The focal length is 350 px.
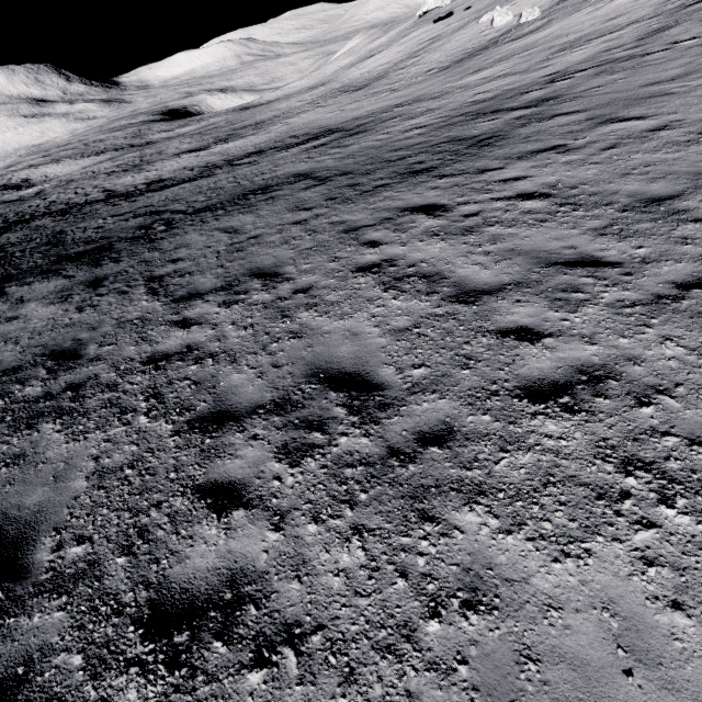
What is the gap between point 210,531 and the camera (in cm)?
341

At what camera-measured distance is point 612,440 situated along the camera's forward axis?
10.9 ft

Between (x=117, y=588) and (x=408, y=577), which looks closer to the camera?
(x=408, y=577)

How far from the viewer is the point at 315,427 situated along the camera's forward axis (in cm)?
413

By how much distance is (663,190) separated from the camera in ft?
21.5

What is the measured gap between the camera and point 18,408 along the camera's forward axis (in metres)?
5.61

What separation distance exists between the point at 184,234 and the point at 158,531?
35.5 ft

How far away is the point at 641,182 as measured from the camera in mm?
6957

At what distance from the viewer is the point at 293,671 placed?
250cm

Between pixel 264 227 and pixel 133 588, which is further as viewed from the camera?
pixel 264 227

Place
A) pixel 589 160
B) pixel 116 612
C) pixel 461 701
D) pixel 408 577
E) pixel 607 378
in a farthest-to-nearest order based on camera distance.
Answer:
pixel 589 160, pixel 607 378, pixel 116 612, pixel 408 577, pixel 461 701

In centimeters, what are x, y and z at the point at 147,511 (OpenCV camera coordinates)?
(-215, 170, 372)

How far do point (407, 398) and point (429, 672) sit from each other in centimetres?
242

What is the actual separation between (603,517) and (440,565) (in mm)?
1391

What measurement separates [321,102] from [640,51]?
116ft

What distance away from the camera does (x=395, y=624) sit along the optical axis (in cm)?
259

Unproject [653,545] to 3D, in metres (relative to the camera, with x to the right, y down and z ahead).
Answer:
(2.29, 1.47, 2.66)

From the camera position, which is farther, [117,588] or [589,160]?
[589,160]

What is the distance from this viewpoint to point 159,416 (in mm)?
4844

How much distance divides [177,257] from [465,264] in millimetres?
8076

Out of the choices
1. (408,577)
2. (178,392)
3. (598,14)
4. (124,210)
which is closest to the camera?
(408,577)

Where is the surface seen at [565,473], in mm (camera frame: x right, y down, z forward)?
(1937, 1105, 3170)

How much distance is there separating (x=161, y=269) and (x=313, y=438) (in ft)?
26.0
